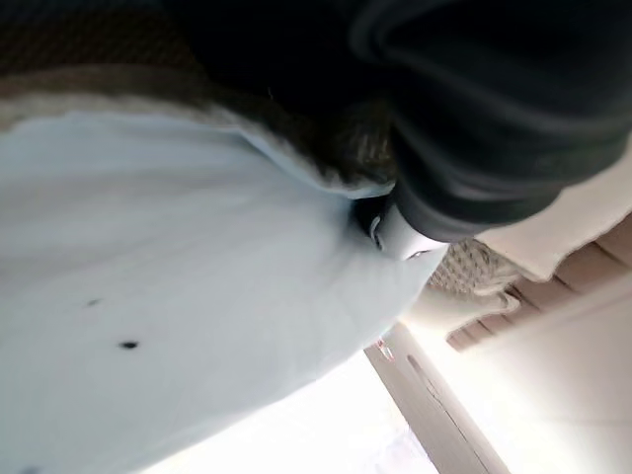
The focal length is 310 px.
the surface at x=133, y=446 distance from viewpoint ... 17cm.
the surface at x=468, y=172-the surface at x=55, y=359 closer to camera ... The surface at x=468, y=172.
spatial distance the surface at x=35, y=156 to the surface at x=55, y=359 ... 9cm.
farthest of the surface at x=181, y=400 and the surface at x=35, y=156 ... The surface at x=181, y=400.
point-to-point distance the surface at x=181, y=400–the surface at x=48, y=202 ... 12cm.
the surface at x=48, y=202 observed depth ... 11cm.
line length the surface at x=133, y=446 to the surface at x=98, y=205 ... 14cm.
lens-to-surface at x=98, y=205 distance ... 11cm.
